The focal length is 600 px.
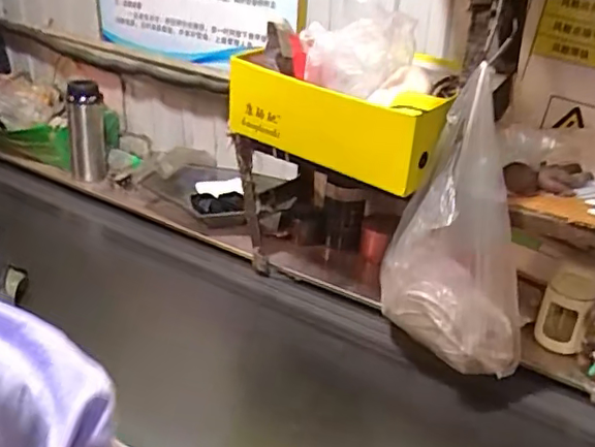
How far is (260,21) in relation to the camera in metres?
1.193

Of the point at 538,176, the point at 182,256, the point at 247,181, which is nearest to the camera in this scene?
the point at 538,176

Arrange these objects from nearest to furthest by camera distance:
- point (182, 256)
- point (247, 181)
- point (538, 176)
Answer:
point (538, 176)
point (247, 181)
point (182, 256)

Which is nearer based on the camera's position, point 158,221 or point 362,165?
point 362,165

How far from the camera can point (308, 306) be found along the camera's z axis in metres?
1.044

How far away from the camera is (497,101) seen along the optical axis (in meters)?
0.893

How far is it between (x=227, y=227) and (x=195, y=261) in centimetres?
10.3

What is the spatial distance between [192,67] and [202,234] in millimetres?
384

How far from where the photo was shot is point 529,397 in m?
0.883

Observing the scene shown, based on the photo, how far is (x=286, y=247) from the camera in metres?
1.217

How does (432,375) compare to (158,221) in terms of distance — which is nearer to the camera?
(432,375)

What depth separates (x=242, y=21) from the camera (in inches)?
48.44

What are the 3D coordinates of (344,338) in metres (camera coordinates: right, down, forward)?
(0.076, 0.187, 0.976)

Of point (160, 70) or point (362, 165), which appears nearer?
point (362, 165)

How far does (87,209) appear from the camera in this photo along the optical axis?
1.341m

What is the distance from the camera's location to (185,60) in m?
1.350

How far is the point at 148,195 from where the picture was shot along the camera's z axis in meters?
1.313

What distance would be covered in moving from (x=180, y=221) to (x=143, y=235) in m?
0.081

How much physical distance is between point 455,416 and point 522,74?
0.574 meters

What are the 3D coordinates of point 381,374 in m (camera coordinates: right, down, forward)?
(0.128, 0.229, 0.911)

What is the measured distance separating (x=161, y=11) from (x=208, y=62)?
6.07 inches

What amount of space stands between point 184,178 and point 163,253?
0.820 feet

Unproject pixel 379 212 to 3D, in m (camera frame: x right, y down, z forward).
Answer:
(0.166, -0.023, 1.208)
